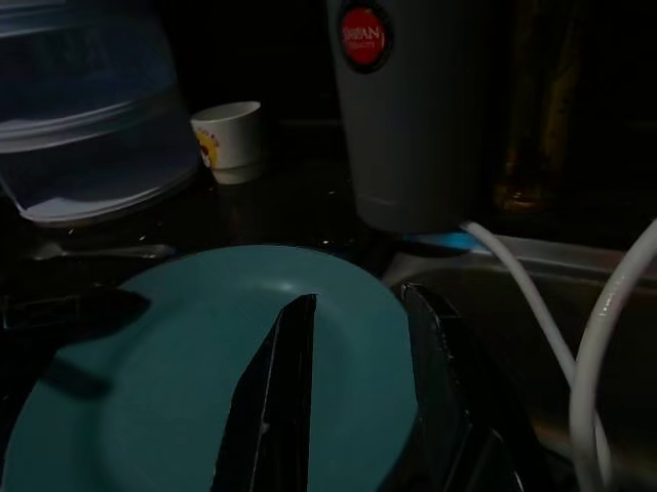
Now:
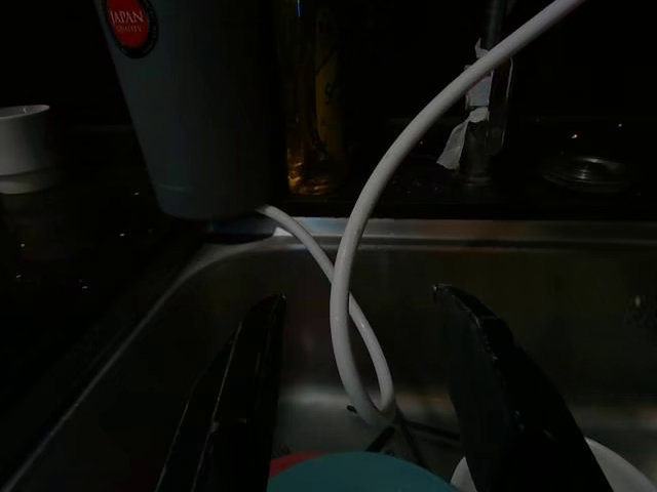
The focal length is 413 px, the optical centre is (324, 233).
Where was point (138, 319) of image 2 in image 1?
hidden
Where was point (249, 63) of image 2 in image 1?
[478, 72]
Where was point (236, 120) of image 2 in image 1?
[454, 134]
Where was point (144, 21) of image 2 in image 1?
[379, 36]
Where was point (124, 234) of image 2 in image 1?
[327, 241]
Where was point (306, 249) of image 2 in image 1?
[509, 273]
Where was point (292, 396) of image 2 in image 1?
hidden
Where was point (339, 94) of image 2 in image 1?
[573, 101]
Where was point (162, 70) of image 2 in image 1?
[388, 85]
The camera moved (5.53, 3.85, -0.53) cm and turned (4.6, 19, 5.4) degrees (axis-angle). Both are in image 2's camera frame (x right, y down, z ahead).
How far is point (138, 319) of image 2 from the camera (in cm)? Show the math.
Match in image 1: hidden, so can't triangulate
Depth ≈ 28.5 cm
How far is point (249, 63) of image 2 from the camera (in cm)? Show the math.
Match in image 1: (478, 72)
Lens distortion: small
Without the rotation = (478, 72) rotated by (-4.6, -19, -5.4) degrees = (320, 111)
Disparity in x = 320 − 249 = 71 px
Pixels from centre = 320 − 324 = -4 px
Depth = (focal length × move right − pixels from centre × move ahead) / disparity = (413 × 5.53 − (-4) × (-0.53)) / 71 = (2283.89 − 2.12) / 71 = 2281.77 / 71 = 32.1 cm
